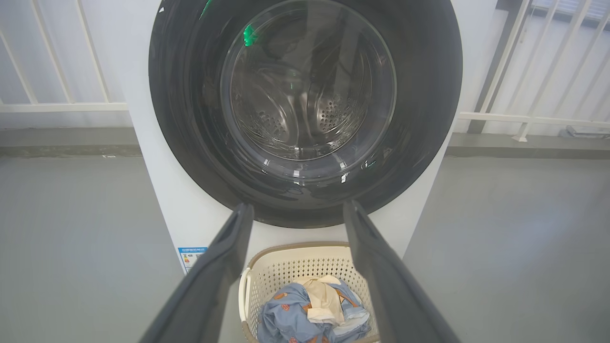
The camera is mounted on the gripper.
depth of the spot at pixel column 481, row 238 75.3cm.
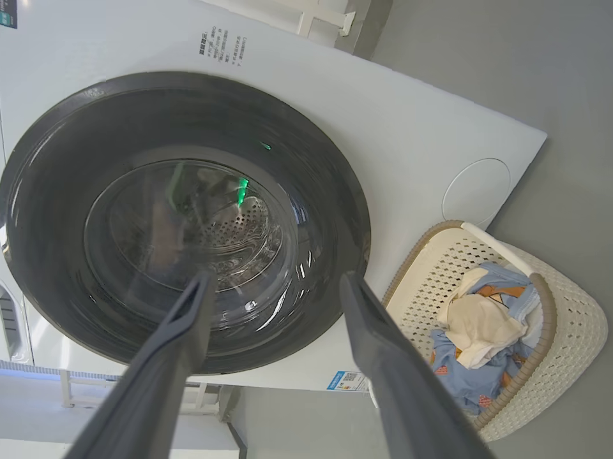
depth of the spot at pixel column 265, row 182 37.6cm.
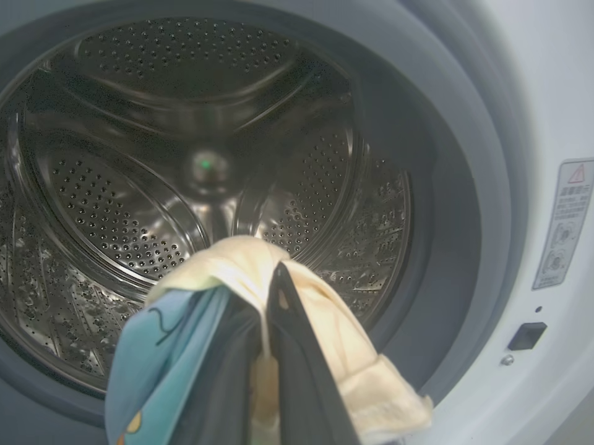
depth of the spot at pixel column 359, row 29 8.5cm.
